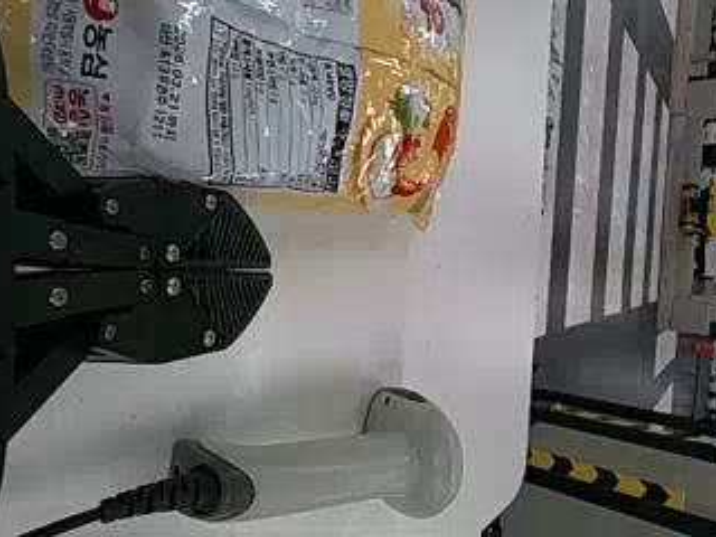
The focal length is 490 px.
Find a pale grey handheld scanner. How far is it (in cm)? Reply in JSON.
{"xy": [394, 464], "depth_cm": 25.6}
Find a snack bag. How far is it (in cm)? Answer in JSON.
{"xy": [283, 99], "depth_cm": 18.3}
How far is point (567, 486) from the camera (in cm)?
134.1
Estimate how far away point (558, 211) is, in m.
2.794
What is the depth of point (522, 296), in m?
0.531
